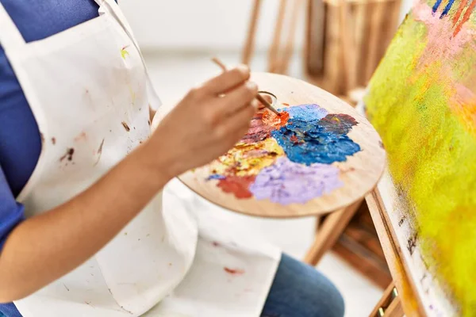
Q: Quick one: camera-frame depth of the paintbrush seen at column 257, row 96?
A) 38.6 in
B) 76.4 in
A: A)
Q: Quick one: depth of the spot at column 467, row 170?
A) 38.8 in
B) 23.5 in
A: A)
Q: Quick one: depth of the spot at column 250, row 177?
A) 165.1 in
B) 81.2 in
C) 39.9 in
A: C)
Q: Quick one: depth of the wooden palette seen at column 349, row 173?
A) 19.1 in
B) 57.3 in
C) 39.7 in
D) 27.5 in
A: C)
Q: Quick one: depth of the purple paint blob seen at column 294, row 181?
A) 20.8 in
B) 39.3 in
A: B)
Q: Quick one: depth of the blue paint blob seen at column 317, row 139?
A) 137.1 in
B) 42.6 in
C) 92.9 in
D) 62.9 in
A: B)
